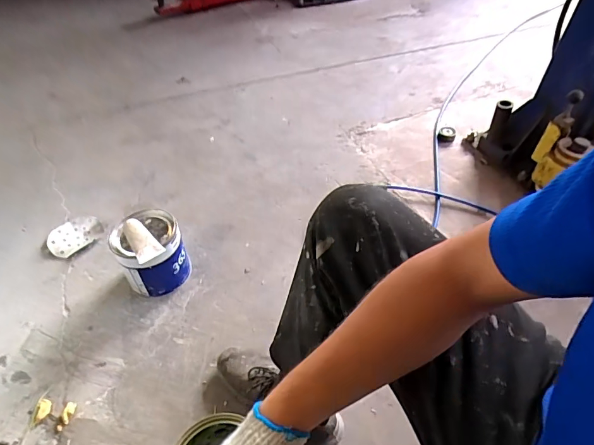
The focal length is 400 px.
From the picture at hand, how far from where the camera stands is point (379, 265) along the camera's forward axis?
1.477ft

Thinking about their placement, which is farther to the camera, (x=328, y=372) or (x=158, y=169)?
(x=158, y=169)

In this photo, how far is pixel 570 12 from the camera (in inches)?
42.56

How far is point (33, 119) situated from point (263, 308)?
4.809 feet

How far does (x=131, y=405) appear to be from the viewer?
2.604 feet

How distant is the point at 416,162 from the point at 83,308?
105.2cm

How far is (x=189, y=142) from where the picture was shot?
1525 mm

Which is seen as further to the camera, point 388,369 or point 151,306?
point 151,306

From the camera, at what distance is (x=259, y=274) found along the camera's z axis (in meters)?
0.991

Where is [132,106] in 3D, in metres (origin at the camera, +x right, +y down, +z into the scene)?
(-0.725, -0.510, 1.750)

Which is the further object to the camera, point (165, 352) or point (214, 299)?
point (214, 299)

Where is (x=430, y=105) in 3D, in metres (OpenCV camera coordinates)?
(0.543, -0.473, 1.614)

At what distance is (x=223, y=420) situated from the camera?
2.096 ft

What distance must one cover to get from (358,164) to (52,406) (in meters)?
1.016

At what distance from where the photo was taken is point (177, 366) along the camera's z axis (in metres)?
0.845

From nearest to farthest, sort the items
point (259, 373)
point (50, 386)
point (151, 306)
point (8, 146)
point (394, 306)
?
point (394, 306) < point (259, 373) < point (50, 386) < point (151, 306) < point (8, 146)

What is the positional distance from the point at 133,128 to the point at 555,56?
145.5cm

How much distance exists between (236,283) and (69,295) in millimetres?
407

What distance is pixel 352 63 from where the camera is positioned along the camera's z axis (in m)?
2.036

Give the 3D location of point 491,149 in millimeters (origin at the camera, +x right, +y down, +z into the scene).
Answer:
(634, -238, 1297)

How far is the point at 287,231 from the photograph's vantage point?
3.554 feet

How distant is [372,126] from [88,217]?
101.8 cm

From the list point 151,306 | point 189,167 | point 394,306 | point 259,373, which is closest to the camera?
point 394,306
